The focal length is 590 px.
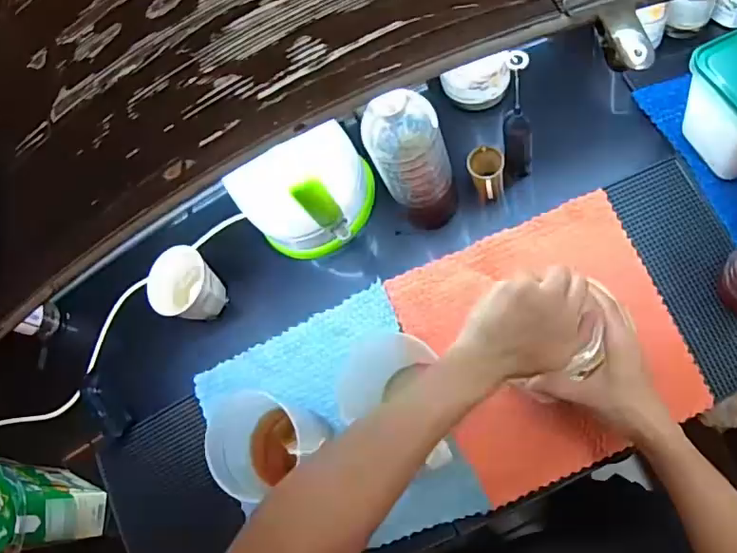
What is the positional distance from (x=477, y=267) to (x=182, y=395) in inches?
16.63

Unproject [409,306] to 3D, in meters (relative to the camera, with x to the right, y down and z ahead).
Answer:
(0.048, 0.035, 0.684)

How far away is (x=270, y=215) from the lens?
70.5 centimetres

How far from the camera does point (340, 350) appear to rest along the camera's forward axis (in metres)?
0.670

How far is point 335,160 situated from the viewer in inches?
26.59

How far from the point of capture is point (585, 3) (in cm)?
39.5

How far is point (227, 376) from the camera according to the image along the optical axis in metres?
0.716

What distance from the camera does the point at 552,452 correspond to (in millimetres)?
586

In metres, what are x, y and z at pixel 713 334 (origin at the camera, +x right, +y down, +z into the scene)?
(0.390, 0.061, 0.580)

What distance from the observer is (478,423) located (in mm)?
613

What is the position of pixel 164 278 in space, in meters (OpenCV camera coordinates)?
(-0.266, -0.003, 0.725)

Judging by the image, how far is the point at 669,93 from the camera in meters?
0.683

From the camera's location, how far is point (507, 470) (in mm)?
595
